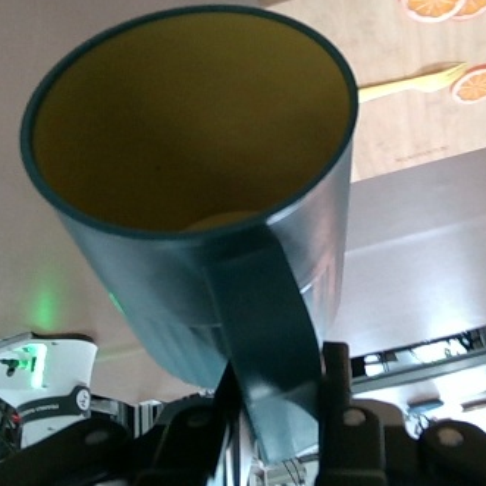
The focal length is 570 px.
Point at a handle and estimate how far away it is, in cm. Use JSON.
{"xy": [266, 322], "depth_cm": 11.8}
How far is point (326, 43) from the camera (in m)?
0.154
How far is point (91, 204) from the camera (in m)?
0.168
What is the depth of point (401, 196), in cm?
84.0
